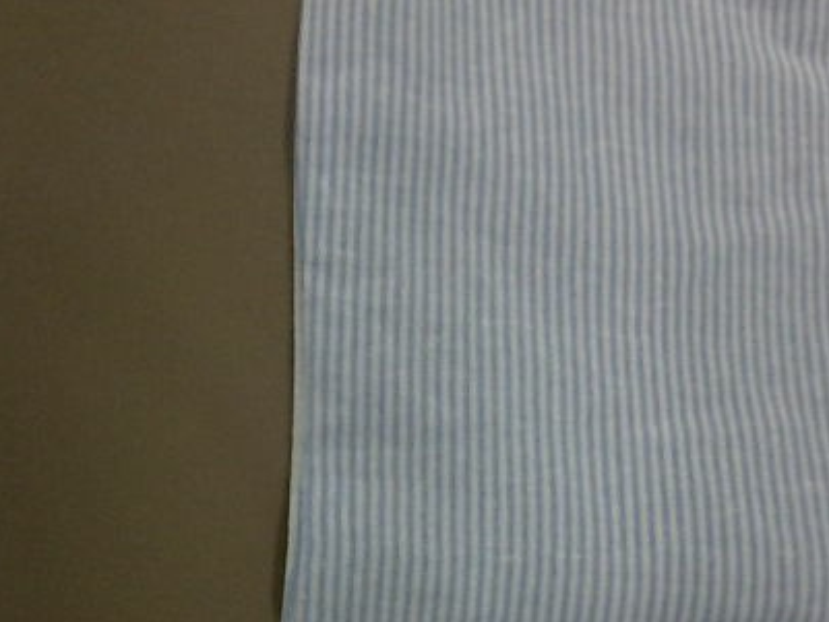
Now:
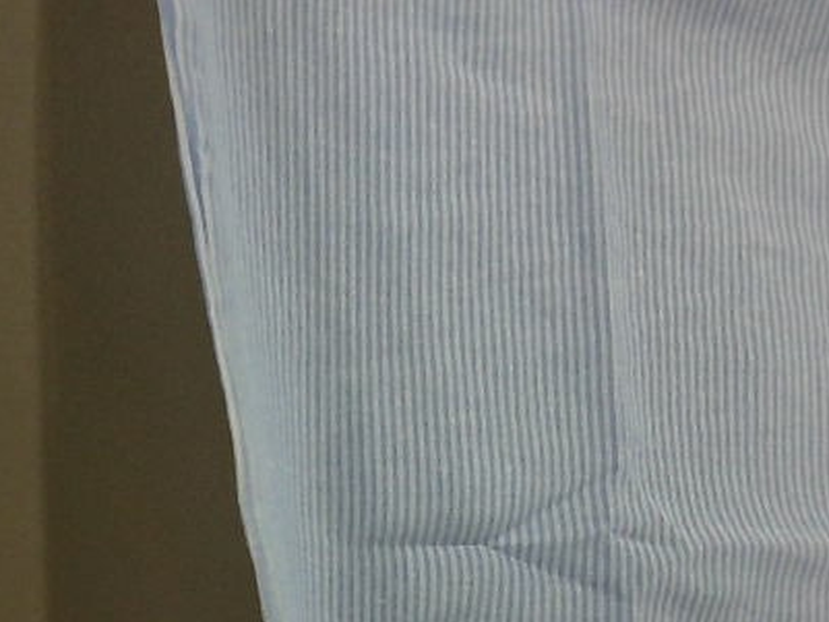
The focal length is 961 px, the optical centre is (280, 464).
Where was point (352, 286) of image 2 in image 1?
[658, 321]
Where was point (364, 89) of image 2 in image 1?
[667, 81]
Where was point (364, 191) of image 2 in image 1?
[670, 204]
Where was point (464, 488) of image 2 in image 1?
[808, 577]
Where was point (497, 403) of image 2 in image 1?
out of view
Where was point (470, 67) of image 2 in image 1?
[794, 51]
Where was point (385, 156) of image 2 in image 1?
[694, 161]
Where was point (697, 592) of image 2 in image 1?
out of view
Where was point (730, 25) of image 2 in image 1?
out of view
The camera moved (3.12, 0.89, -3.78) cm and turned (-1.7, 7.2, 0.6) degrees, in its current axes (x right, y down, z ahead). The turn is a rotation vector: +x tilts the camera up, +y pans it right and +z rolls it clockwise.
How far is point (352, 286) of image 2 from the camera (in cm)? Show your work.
Same point in image 1: (658, 321)
Lens distortion: small
With the camera's turn undone = (658, 321) rotated by (1.7, -7.2, -0.6) degrees = (524, 295)
Disparity in x = 524 − 352 = 172 px
Pixels from centre = 524 − 280 = 244 px
Depth = (focal length × move right − pixels from centre × move ahead) ÷ disparity = (961 × 3.12 − 244 × (-3.78)) ÷ 172 = (2998.32 − (-922.32)) ÷ 172 = 3920.64 ÷ 172 = 22.8 cm
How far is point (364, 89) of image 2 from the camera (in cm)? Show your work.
Same point in image 1: (667, 81)
Lens distortion: small
With the camera's turn undone = (667, 81) rotated by (1.7, -7.2, -0.6) degrees = (532, 61)
Disparity in x = 532 − 364 = 168 px
Pixels from centre = 532 − 280 = 252 px
Depth = (focal length × move right − pixels from centre × move ahead) ÷ disparity = (961 × 3.12 − 252 × (-3.78)) ÷ 168 = (2998.32 − (-952.56)) ÷ 168 = 3950.88 ÷ 168 = 23.5 cm
